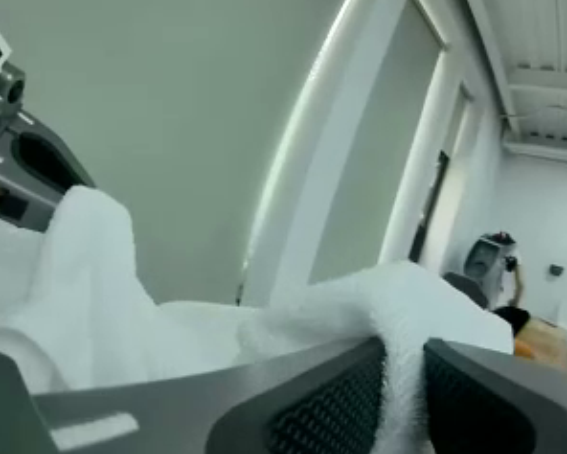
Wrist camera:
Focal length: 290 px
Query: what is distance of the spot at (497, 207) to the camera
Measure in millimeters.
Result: 3062 mm
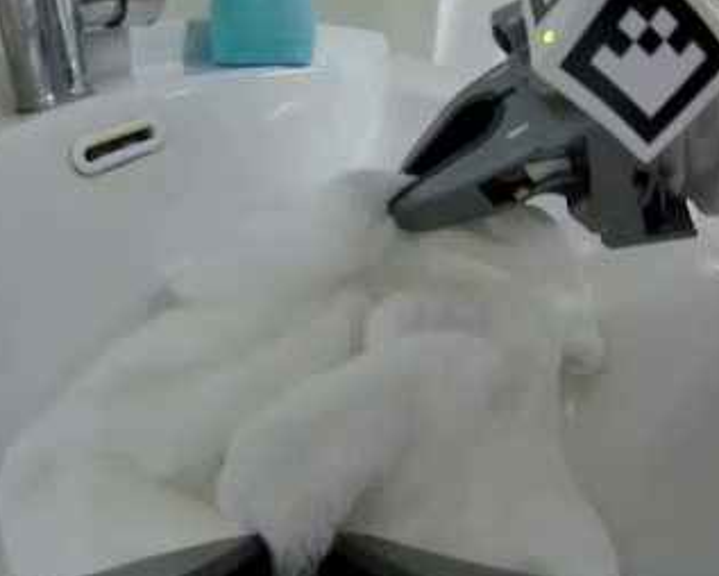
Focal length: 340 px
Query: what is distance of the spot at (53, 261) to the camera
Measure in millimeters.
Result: 123 mm
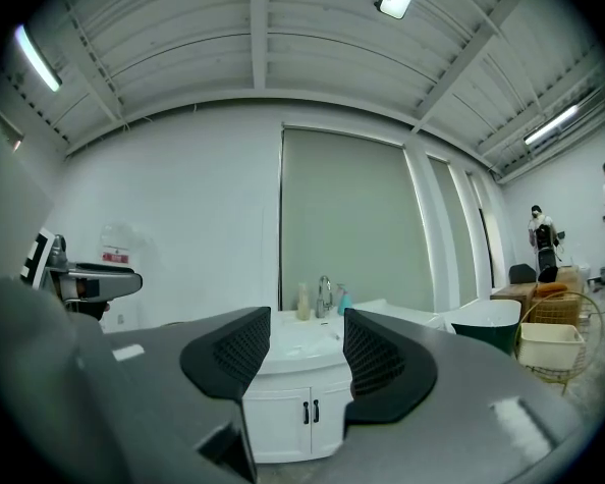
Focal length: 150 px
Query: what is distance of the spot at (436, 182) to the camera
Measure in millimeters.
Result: 1319 mm
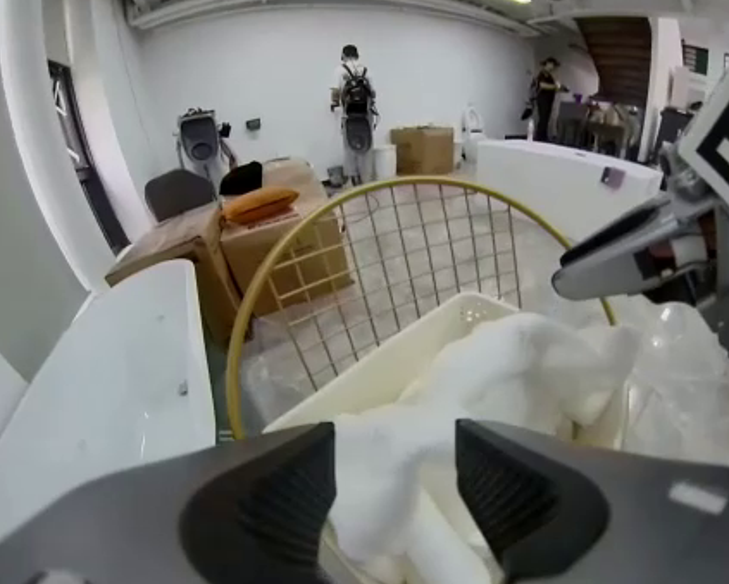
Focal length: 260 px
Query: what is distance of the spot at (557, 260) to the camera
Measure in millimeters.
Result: 1341 mm
